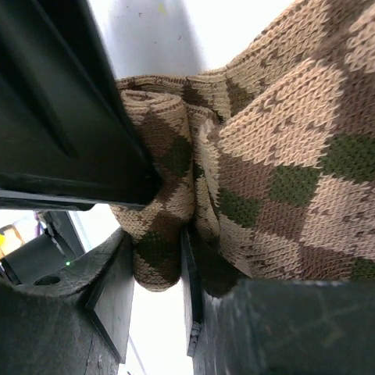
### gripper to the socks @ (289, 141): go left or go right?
right

